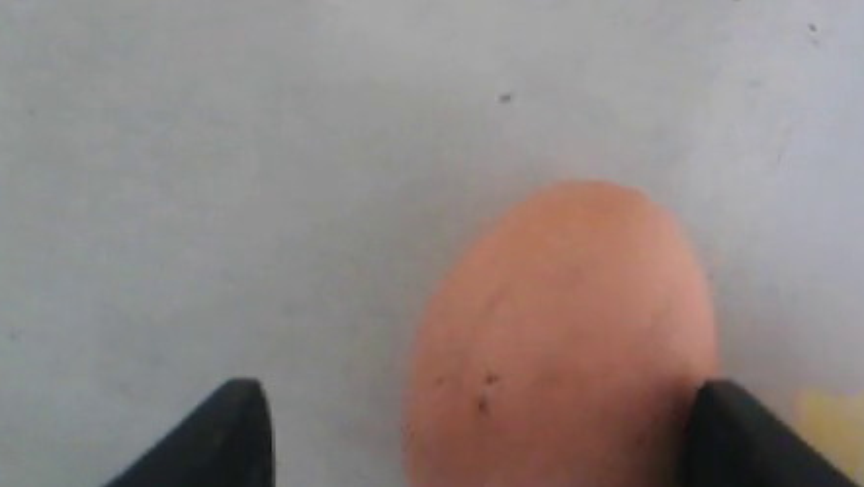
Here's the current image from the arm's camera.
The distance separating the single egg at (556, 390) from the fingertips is 0.5 in.
